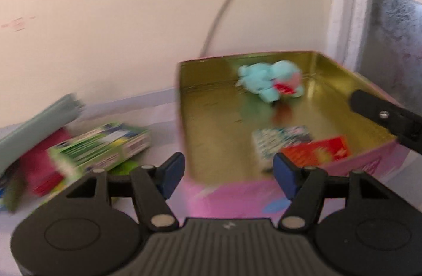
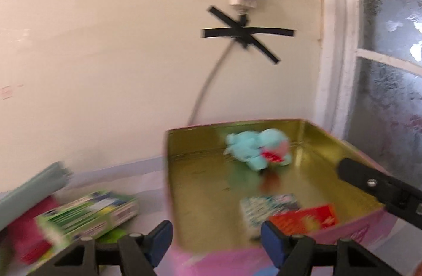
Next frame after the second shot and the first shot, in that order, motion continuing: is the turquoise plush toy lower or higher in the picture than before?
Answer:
higher
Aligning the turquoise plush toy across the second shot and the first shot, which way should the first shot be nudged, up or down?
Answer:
down
